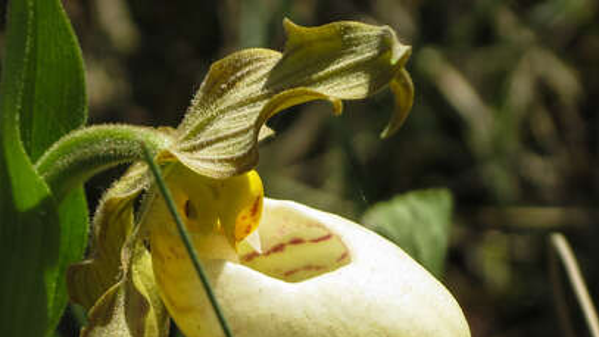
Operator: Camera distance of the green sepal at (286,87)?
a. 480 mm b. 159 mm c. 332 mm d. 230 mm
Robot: b
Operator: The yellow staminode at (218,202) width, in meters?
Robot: 0.007 m
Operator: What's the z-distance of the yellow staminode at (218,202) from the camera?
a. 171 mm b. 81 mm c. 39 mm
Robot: a
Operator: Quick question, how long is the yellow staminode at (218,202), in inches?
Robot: 0.5 in
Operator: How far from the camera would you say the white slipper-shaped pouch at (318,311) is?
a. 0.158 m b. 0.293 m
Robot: a
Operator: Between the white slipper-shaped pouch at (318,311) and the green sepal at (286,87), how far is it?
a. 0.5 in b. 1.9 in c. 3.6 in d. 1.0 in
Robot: d
